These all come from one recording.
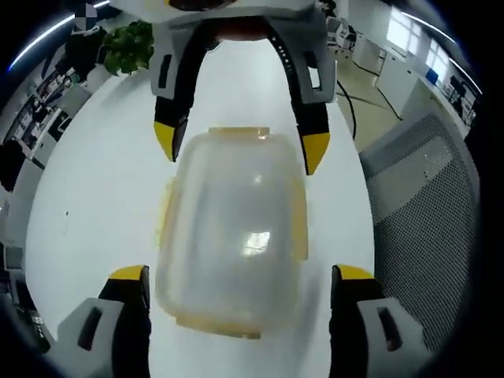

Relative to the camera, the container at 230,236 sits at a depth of 7.5 in.
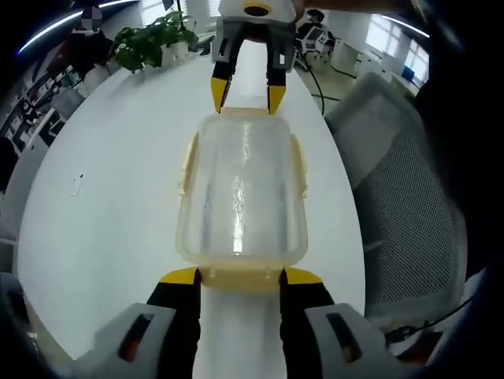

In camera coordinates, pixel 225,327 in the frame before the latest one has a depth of 5.5 in.
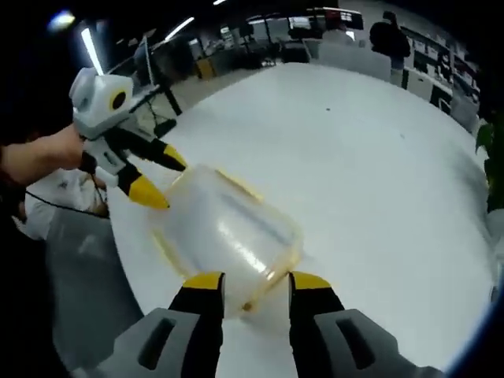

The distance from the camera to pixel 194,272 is 8.1 in.
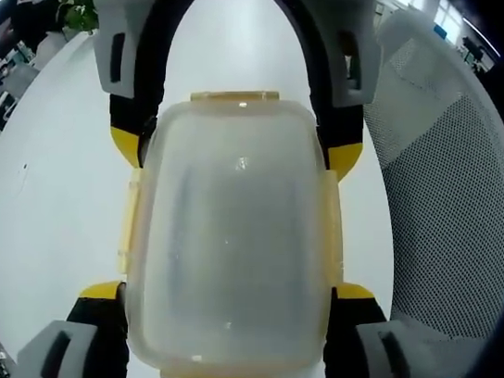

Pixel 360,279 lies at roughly 5.8 in from the camera.
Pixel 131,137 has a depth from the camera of 3.8 in.
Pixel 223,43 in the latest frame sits 11.2 in from the camera.
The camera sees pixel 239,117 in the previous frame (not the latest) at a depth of 16.8 in.
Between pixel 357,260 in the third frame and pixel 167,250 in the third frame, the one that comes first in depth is pixel 357,260 in the third frame.
